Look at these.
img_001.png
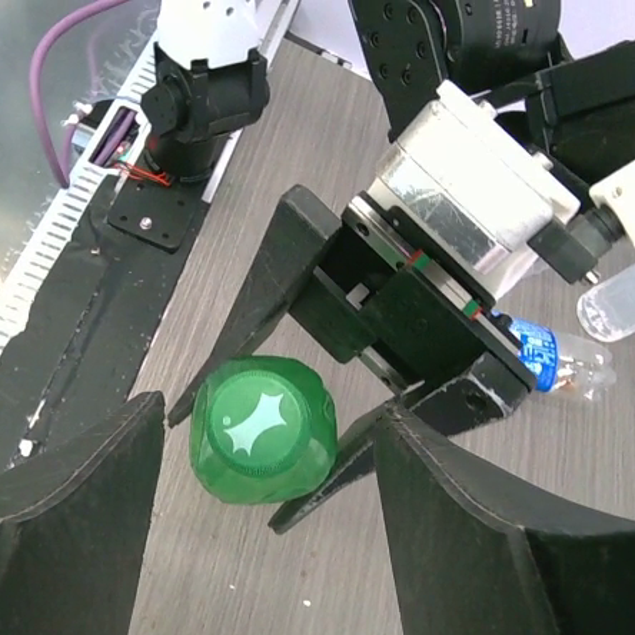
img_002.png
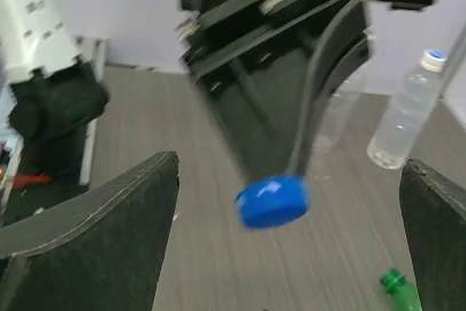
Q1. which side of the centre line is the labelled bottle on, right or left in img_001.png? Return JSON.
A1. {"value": "right"}

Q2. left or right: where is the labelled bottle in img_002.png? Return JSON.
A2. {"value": "right"}

